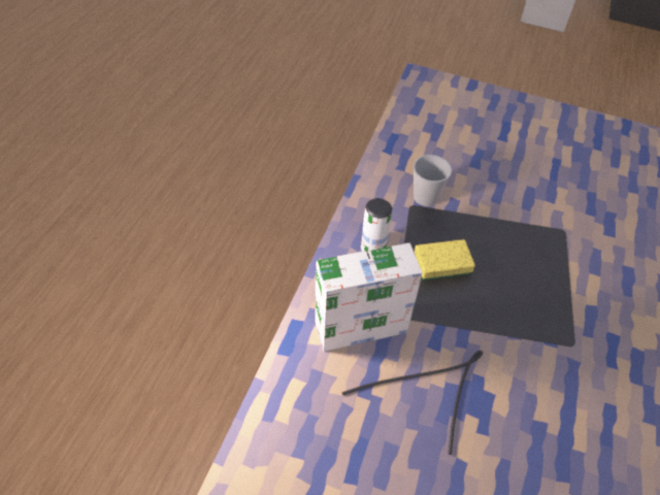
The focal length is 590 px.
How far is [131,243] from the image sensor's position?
7.306ft

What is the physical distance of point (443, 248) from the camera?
1.218m

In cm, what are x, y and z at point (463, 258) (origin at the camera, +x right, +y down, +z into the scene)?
(27.8, 2.3, 120.2)

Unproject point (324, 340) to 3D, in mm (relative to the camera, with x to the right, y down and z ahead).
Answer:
(-9, 169, 1065)

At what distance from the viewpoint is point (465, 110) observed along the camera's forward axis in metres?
1.548

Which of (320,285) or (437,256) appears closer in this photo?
(320,285)

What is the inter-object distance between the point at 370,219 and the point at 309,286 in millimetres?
185

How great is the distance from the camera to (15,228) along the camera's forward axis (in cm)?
225.7

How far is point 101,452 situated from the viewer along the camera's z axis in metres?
1.755

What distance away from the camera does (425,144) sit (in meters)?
1.459

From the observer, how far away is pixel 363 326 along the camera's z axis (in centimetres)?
106.0

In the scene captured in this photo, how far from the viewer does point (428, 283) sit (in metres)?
1.197

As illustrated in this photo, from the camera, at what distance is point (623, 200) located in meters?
1.361

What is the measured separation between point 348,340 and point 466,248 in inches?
13.14

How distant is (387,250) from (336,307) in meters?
0.130

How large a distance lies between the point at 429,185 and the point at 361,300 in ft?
1.283

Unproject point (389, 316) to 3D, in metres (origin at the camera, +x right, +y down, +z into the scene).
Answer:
(0.108, 0.124, 1.054)

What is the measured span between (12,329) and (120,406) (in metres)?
0.478

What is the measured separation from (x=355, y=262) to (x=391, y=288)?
7.5cm
